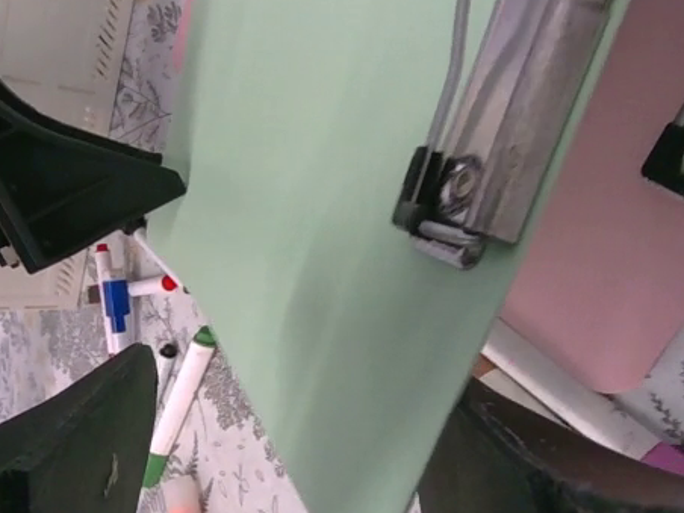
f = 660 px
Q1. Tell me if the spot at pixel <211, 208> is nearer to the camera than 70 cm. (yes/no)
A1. Yes

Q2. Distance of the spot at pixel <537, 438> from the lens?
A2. 9.1 cm

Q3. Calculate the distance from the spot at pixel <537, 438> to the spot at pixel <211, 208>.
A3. 22.5 cm

